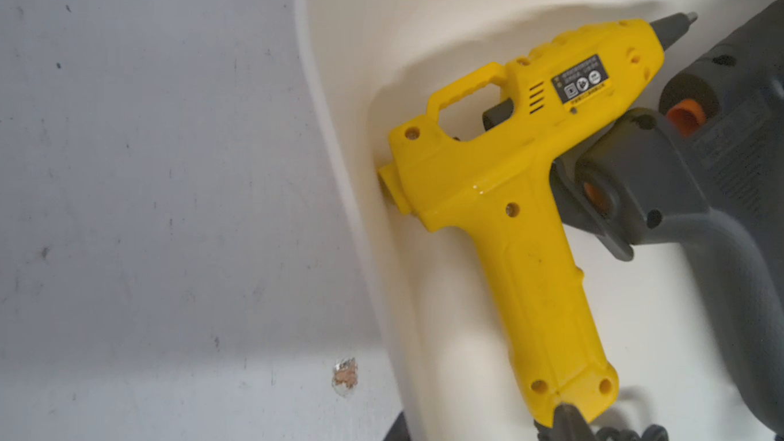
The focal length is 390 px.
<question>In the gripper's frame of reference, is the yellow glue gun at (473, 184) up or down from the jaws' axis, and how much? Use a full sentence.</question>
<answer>The up/down move of the end effector in its own frame that lines it up with the yellow glue gun at (473, 184) is 2.8 cm up.</answer>
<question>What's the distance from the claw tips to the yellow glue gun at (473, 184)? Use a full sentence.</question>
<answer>The yellow glue gun at (473, 184) sits 6.0 cm from the gripper's fingertips.</answer>
